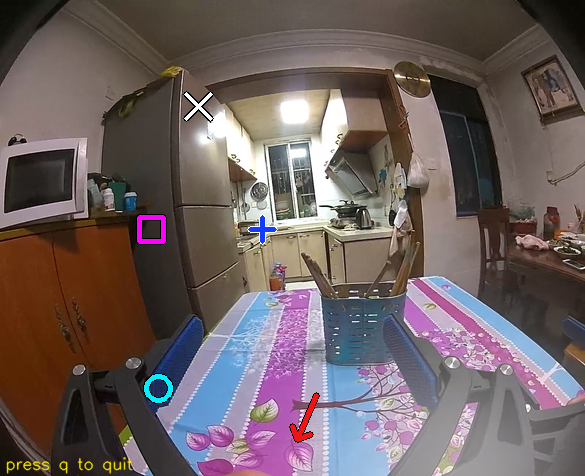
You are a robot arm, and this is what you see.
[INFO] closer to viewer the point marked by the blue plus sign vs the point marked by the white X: point marked by the white X
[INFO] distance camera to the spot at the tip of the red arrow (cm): 23
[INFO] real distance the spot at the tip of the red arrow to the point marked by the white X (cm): 131
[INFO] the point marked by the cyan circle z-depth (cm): 6
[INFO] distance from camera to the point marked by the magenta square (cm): 88
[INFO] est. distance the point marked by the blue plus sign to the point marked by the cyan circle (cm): 328
